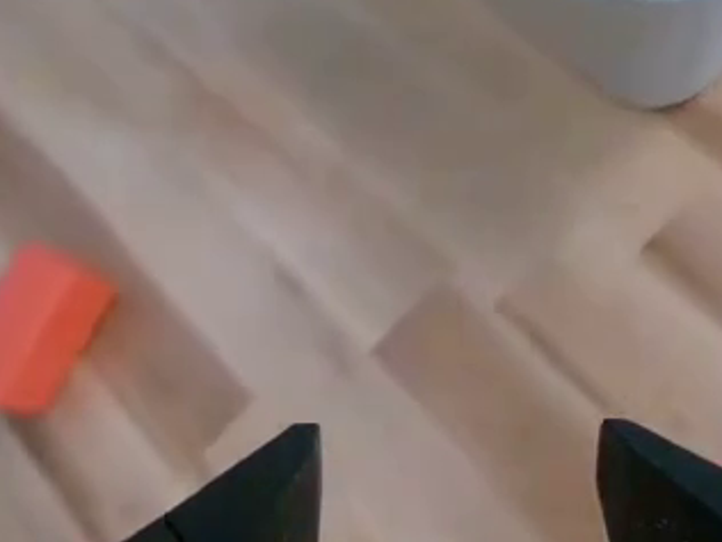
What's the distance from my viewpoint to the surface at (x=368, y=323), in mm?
280
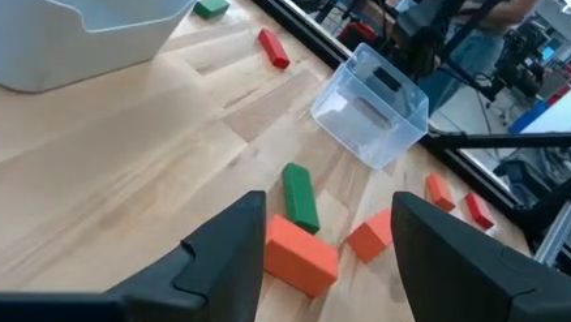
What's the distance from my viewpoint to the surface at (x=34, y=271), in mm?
223
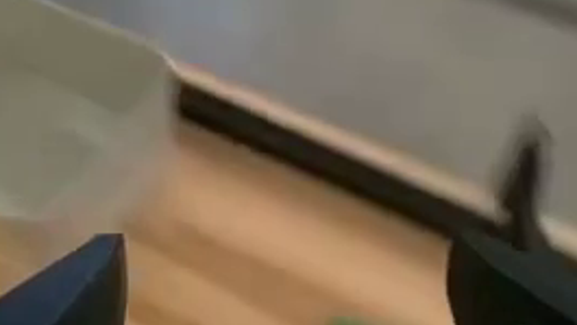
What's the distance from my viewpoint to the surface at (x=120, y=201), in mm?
442
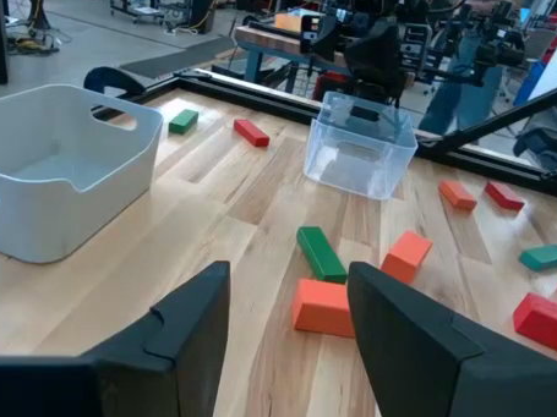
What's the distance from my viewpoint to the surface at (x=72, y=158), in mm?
449
